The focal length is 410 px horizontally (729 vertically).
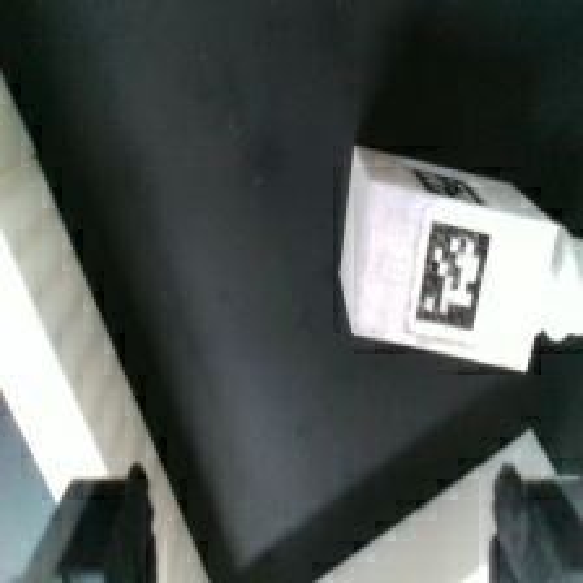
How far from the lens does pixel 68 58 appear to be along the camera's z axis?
0.471 feet

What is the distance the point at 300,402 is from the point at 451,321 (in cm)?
6.6

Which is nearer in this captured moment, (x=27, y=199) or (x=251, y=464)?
(x=27, y=199)

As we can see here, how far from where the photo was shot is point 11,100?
14.2 centimetres

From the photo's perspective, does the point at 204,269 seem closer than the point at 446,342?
No

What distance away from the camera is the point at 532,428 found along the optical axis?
18.6 centimetres

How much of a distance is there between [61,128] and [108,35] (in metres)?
0.026

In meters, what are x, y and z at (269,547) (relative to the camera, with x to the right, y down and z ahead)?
(-0.012, 0.069, 0.193)

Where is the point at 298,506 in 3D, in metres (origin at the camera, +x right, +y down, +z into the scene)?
(0.001, 0.057, 0.188)

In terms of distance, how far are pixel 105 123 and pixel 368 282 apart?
9.9 centimetres

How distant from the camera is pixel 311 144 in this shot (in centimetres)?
15.4

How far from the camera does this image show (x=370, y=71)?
0.490 feet

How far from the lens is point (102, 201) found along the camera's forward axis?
0.507 ft

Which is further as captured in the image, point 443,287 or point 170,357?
point 170,357

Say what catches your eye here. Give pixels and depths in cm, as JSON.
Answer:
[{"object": "tagged white leg", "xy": [443, 256], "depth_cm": 13.5}]

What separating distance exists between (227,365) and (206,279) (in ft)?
0.075

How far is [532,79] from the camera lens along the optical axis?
0.501 ft

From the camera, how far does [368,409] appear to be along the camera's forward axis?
18.0 cm
